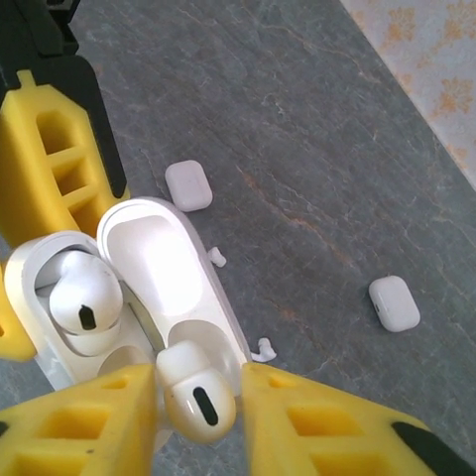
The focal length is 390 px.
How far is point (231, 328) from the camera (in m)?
0.093
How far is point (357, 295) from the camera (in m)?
0.436
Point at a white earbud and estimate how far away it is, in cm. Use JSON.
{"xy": [197, 394], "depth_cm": 8.5}
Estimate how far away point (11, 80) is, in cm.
8.9
